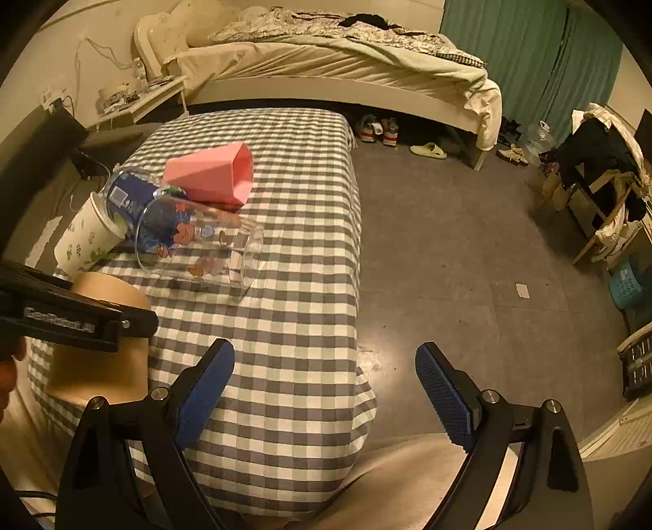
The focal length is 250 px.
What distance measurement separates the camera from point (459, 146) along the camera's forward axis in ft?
4.474

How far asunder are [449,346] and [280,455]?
0.723 meters

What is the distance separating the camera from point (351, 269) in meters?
0.225

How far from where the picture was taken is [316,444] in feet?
0.476

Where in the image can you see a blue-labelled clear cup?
(131, 196)

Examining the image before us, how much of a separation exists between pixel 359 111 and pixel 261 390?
5.326 ft

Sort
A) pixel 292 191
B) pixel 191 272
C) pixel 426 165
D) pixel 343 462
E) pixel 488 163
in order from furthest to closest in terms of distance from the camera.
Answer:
1. pixel 488 163
2. pixel 426 165
3. pixel 292 191
4. pixel 191 272
5. pixel 343 462

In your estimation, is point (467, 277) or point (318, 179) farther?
point (467, 277)

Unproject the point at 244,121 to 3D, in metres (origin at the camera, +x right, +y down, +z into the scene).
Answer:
(-0.146, -0.276, 0.374)

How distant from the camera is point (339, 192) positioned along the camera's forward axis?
27.7cm

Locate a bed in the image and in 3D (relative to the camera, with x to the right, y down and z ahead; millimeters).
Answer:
(326, 69), at (7, -1028, 950)

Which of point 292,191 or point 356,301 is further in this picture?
point 292,191

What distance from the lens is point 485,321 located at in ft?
2.499

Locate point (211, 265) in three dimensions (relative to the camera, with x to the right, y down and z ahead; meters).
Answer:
(-0.082, -0.007, 0.167)

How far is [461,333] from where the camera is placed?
73.7cm

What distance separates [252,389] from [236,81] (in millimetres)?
1443

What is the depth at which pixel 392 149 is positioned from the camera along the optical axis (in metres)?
1.298

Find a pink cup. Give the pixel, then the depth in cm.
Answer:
(212,175), 21.5 cm

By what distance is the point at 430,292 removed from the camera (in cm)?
81.5

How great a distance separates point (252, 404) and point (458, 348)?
75.0 cm
